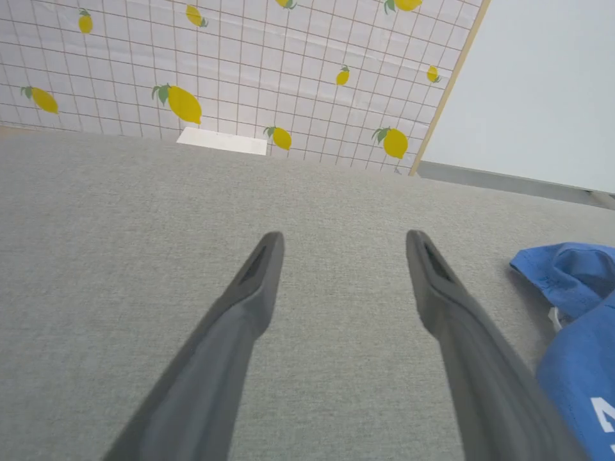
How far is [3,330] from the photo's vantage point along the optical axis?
188 mm

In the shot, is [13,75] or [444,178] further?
[444,178]

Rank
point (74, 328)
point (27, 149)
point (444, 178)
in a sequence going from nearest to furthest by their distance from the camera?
1. point (74, 328)
2. point (27, 149)
3. point (444, 178)

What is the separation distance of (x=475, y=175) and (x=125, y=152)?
1.232m

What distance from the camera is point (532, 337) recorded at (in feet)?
0.785

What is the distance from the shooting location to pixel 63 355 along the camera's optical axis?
18.2cm

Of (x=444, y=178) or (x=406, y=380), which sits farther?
(x=444, y=178)

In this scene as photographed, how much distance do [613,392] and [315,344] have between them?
19.1cm

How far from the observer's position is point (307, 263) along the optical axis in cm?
25.9

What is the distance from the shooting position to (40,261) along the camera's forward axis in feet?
0.745

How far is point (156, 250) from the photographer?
247 mm

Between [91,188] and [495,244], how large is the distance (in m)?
0.407

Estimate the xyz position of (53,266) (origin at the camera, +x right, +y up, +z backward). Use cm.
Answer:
(-17.5, -2.5, -22.5)

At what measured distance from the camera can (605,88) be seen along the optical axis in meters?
0.981

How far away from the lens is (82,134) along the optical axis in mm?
380

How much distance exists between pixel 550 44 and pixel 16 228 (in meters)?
1.314

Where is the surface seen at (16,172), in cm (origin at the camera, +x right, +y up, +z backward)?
(-27.4, 5.5, -30.3)

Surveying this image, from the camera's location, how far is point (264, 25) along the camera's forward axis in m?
0.700

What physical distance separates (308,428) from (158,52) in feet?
2.753

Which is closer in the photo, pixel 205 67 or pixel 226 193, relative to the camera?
pixel 226 193

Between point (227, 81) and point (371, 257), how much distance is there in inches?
27.05

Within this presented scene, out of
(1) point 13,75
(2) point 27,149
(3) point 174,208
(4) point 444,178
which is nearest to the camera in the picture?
(3) point 174,208

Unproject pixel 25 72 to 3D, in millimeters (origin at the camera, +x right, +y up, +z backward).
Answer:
(-667, 375, -744)
